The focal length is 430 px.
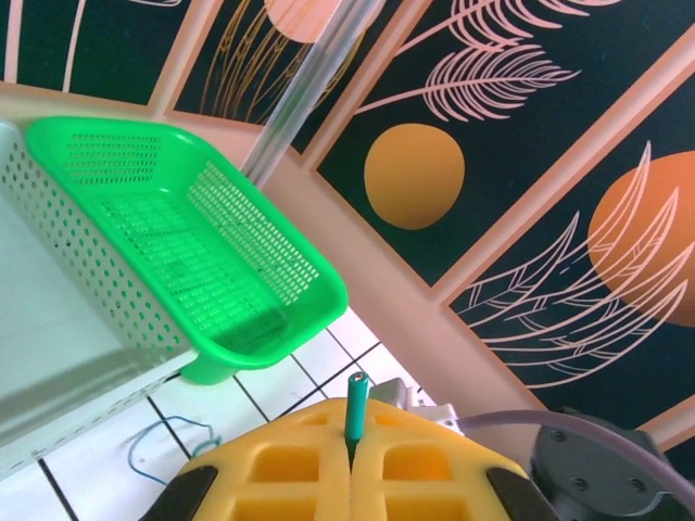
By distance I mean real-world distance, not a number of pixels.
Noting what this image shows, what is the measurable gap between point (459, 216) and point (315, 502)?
2.215 ft

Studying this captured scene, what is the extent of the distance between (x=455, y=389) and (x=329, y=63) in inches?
23.96

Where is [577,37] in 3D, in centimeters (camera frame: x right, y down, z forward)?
(31.5, -30.6, 57.7)

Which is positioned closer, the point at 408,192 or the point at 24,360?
the point at 24,360

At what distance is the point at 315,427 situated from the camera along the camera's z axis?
3.05 inches

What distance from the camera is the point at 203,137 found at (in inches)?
28.19

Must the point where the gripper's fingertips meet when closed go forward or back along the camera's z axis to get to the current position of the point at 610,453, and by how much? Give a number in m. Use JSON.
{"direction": "forward", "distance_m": 0.131}

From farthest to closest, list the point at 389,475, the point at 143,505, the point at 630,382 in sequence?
the point at 630,382 → the point at 143,505 → the point at 389,475

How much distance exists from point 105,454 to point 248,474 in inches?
14.71

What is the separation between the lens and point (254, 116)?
76.7cm

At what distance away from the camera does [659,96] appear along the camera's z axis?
54.3 centimetres

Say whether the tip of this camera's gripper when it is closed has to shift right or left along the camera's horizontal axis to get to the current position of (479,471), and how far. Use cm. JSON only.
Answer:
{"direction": "right", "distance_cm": 1.8}

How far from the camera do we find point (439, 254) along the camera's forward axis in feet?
2.368

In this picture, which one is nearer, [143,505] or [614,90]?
[143,505]

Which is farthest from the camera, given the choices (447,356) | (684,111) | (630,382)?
(447,356)

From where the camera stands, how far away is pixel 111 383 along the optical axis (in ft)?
1.318

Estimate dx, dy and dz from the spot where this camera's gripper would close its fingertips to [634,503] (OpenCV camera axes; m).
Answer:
(0.137, 0.081, 0.110)

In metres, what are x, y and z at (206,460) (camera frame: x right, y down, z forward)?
(-0.021, 0.031, 0.066)

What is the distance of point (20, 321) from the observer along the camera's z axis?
0.391 meters

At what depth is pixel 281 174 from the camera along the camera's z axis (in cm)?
85.6

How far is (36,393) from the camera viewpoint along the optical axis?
1.178 ft

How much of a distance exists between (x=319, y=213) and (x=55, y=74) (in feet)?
1.509

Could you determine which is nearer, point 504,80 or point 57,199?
point 57,199

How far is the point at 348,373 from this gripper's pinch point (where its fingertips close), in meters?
0.542

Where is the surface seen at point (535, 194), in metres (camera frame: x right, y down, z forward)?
(0.283, -0.101, 0.634)

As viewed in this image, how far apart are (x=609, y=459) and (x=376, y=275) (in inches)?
22.63

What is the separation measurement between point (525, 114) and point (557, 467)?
1.772 ft
